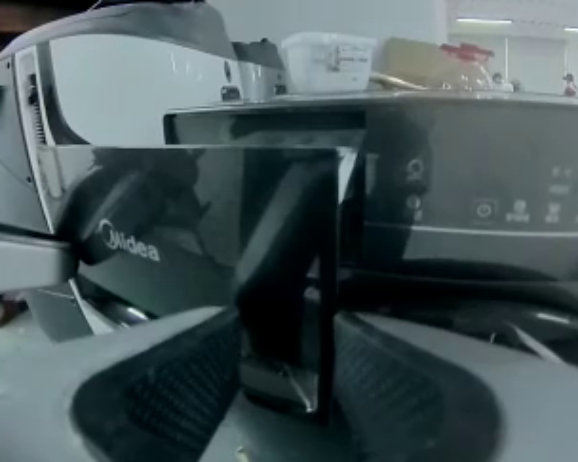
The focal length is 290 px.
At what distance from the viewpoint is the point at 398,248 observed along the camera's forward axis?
0.211 meters

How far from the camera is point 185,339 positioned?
0.079 metres

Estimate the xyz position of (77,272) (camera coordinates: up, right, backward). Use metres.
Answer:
(-0.029, -0.126, -0.153)

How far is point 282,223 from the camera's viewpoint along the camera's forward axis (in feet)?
0.308

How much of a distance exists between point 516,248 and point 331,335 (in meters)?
0.169

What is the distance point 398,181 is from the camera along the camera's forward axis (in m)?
0.192

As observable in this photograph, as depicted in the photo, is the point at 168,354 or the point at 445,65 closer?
the point at 168,354

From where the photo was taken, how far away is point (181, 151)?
0.326ft

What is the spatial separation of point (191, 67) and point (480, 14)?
4.879m

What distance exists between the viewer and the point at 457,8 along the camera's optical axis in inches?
118.60

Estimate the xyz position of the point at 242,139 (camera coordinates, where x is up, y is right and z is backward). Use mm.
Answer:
(78, -41, -236)

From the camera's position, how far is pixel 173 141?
0.880ft

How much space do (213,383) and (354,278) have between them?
6.39 inches

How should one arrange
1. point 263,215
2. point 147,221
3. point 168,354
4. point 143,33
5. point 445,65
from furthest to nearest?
point 445,65 > point 143,33 > point 147,221 > point 263,215 > point 168,354

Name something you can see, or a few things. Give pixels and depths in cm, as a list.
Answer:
- panel (278,232): 9.6 cm

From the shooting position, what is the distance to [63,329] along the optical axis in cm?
65.4

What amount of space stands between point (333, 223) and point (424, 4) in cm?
168.9

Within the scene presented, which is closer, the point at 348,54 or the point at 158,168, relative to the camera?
the point at 158,168
